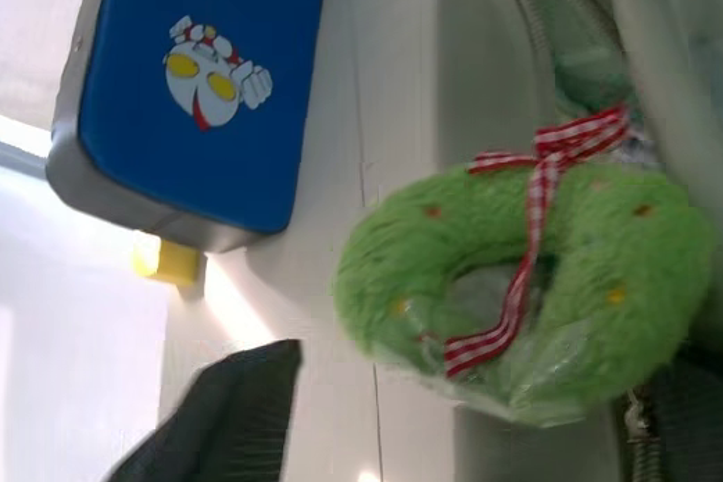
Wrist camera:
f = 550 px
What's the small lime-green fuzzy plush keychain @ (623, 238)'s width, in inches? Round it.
Looks like 2 in.
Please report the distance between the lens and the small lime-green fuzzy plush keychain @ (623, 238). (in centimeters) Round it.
Estimated at 8 cm.
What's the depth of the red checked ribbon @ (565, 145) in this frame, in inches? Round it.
Around 4 in.
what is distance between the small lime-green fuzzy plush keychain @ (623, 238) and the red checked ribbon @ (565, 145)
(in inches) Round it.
About 1 in, straight-line.
